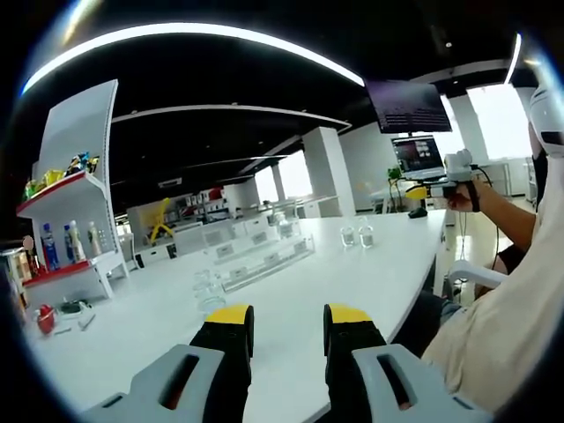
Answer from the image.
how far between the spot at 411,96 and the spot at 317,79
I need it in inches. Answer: 99.2
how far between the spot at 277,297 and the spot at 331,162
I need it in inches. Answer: 181.6
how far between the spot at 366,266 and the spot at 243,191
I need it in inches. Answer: 221.1
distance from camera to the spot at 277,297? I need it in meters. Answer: 0.376
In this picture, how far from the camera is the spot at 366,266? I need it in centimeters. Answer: 41.3
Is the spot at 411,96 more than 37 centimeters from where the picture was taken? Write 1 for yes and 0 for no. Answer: 1
